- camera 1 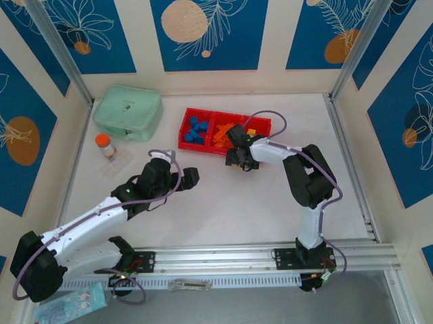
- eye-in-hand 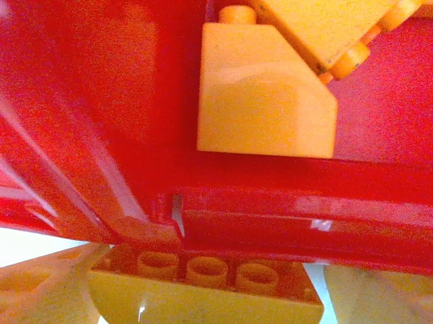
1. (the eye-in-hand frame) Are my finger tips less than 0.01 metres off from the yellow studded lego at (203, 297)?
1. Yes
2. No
2. No
